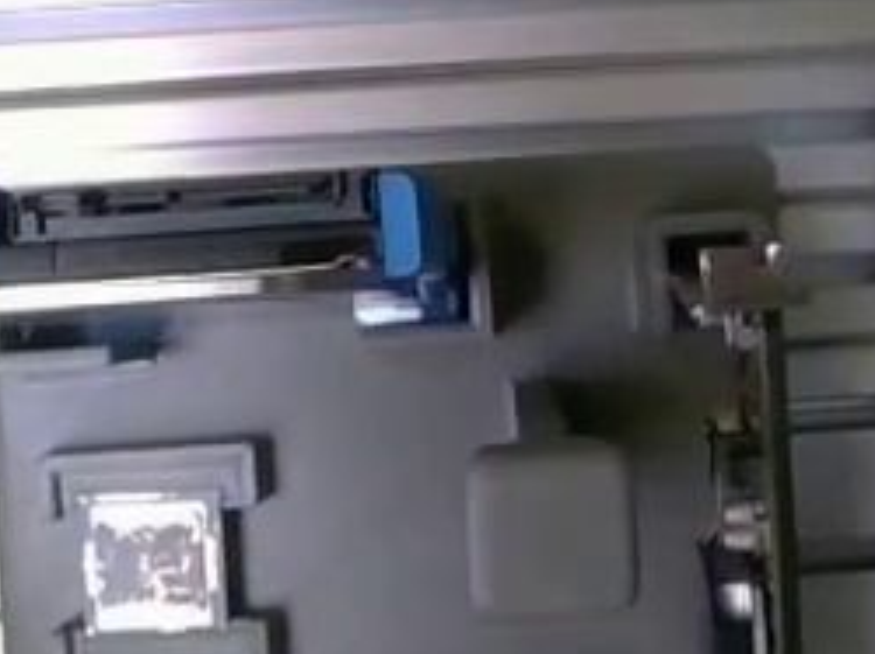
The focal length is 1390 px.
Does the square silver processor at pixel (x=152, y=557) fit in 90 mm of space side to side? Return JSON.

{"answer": true}

